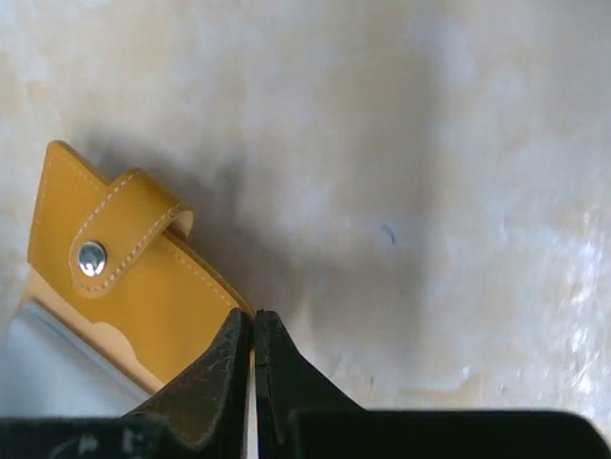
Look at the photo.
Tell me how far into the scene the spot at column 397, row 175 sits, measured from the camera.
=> 166 millimeters
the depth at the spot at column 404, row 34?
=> 161 millimeters
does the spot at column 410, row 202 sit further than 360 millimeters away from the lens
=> No
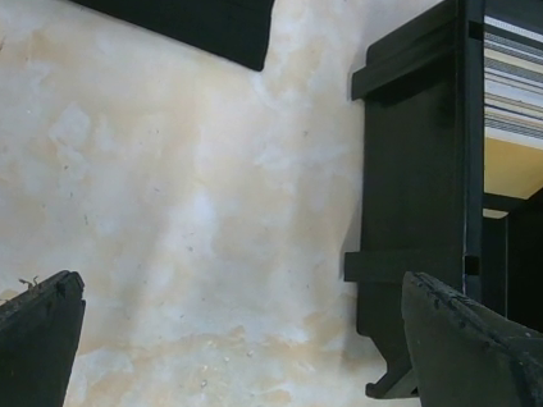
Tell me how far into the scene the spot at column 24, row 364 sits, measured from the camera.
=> 108 millimeters
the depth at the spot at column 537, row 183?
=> 292 millimeters
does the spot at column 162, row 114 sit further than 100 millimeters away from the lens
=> Yes
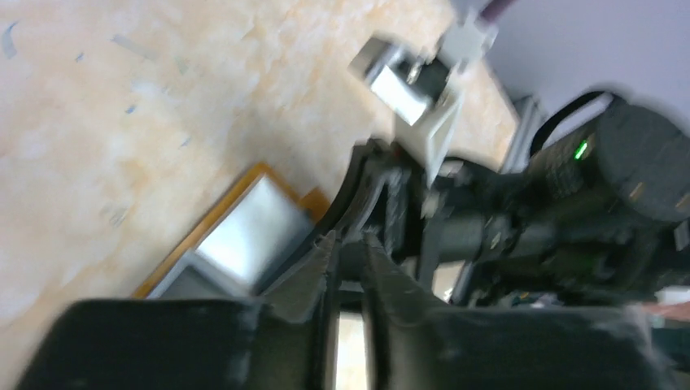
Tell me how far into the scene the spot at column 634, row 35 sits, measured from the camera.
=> 453 millimeters
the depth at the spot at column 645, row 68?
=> 473 millimeters
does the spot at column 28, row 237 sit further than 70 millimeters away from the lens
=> Yes
